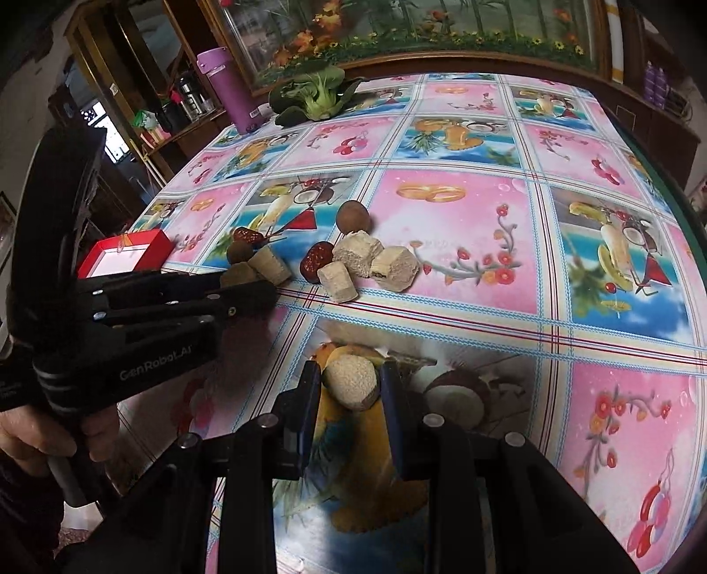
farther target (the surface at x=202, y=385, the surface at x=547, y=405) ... the surface at x=202, y=385
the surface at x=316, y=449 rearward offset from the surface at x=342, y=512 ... 2 centimeters
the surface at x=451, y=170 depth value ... 20 centimeters
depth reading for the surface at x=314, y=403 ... 9 centimeters
